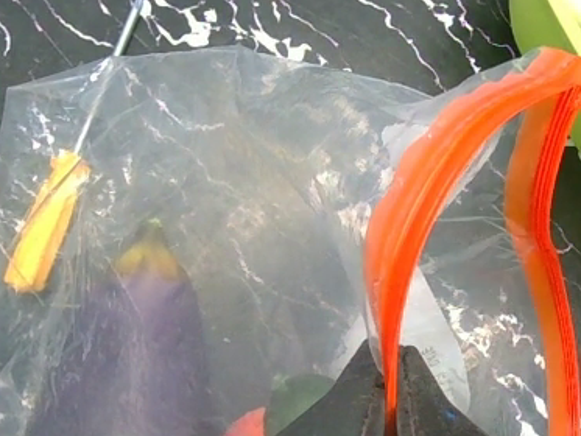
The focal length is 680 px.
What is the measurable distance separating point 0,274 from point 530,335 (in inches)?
10.86

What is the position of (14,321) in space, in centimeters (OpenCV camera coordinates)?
(-12.7, 5.0, 33.7)

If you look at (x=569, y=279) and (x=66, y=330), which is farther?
(x=569, y=279)

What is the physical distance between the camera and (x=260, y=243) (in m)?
0.361

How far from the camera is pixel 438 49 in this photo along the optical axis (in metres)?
0.401

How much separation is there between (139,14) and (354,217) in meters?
0.155

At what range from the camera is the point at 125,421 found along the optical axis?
1.085ft

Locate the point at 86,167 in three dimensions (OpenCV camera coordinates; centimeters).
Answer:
(-9.9, -2.4, 35.8)

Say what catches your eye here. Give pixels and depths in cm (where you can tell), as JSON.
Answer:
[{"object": "zipper", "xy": [407, 209]}, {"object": "zip-top bag", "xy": [144, 179], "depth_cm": 36.1}]

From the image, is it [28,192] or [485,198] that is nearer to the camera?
[28,192]

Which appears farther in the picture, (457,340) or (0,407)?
(457,340)

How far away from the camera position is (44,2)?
0.376 m

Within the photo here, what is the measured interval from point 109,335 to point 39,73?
0.136 meters

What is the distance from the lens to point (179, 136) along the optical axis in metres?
0.369

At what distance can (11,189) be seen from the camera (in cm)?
35.1

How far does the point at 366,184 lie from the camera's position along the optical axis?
0.377 m

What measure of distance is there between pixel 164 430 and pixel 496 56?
0.284 meters

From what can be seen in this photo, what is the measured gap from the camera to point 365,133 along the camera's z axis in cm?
38.2
